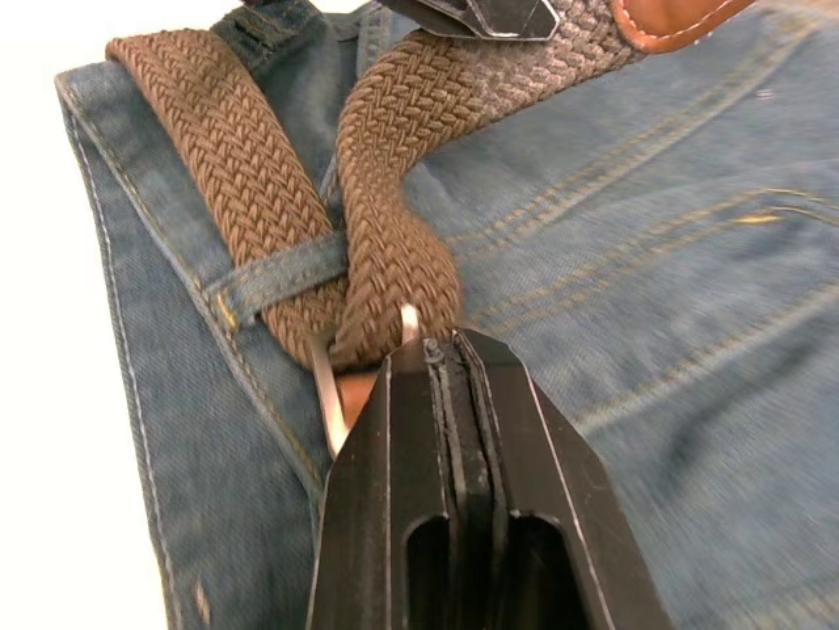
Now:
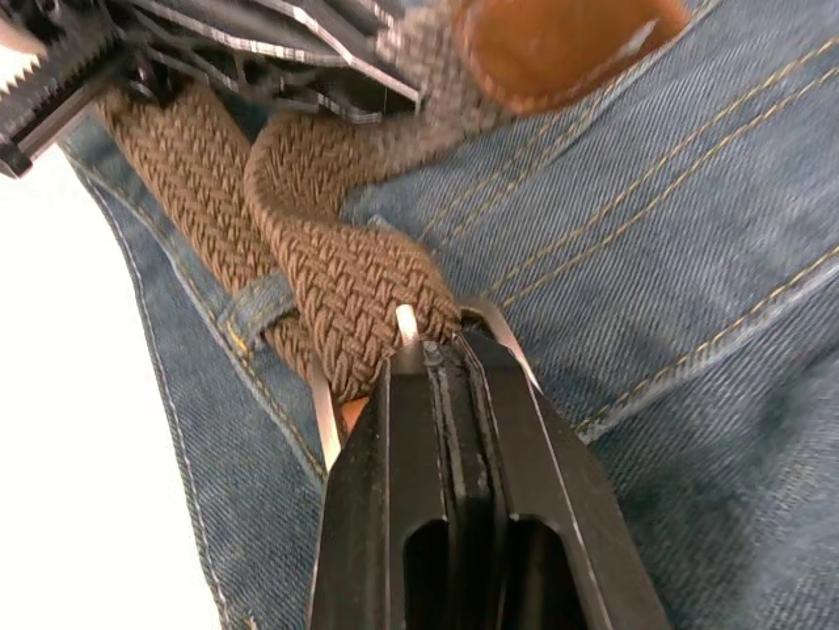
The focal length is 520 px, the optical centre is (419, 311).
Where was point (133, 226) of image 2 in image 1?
[111, 190]
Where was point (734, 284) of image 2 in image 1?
[659, 354]
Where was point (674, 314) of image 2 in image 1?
[613, 368]
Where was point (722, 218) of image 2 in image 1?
[655, 304]
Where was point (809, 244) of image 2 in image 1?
[712, 335]
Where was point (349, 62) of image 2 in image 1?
moved
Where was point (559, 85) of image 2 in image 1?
moved
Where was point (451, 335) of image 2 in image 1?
on the gripper
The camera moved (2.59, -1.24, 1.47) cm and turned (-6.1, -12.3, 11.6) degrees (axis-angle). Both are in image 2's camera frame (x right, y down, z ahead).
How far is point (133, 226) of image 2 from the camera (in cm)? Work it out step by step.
Match in image 1: (111, 190)
Lens distortion: small
Without the rotation = (111, 190) rotated by (6.1, 12.3, -11.6) degrees = (220, 195)
Shift in x = 220 - 133 = 87 px
Pixels from centre = 220 - 419 = -199 px
Depth = (focal length * move right - pixels from centre * move ahead) / shift = (520 * 2.59 - (-199) * 1.47) / 87 = (1346.8 - (-292.53)) / 87 = 1639.33 / 87 = 18.8 cm
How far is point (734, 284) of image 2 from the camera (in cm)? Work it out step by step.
Match in image 1: (659, 354)
Lens distortion: small
Without the rotation = (659, 354) rotated by (6.1, 12.3, -11.6) degrees = (810, 232)
Shift in x = 810 - 734 = 76 px
Pixels from centre = 810 - 419 = 391 px
Depth = (focal length * move right - pixels from centre * move ahead) / shift = (520 * 2.59 - 391 * 1.47) / 76 = (1346.8 - 574.77) / 76 = 772.03 / 76 = 10.2 cm
